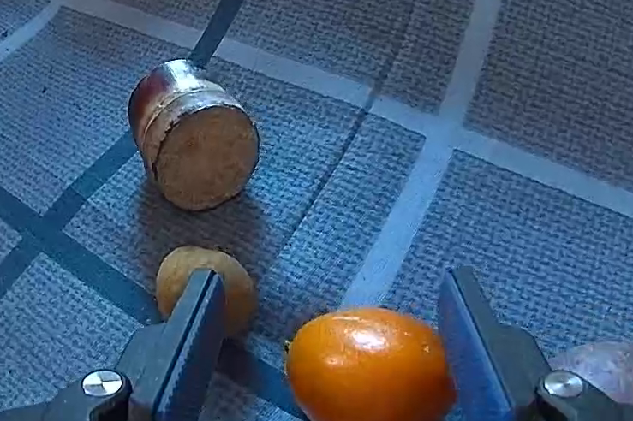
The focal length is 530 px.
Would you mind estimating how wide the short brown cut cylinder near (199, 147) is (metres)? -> 0.035
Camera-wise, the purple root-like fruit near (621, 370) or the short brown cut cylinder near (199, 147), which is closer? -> purple root-like fruit
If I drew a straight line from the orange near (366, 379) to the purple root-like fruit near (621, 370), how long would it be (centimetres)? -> 5.4
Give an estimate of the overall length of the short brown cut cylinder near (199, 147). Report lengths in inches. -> 1.9
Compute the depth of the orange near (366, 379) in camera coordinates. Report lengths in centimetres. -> 10.5
